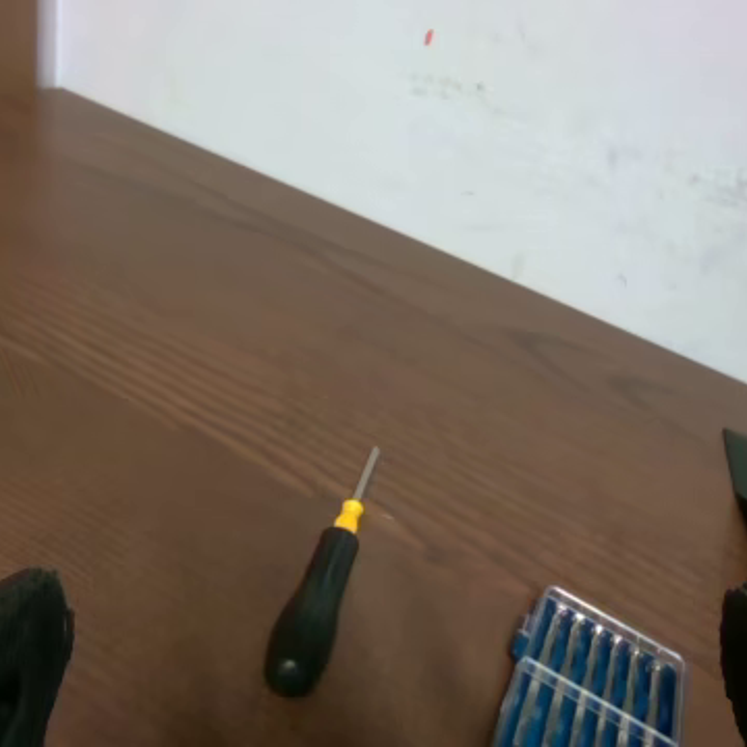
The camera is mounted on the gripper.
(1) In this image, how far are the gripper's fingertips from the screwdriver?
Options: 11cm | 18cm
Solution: 18cm
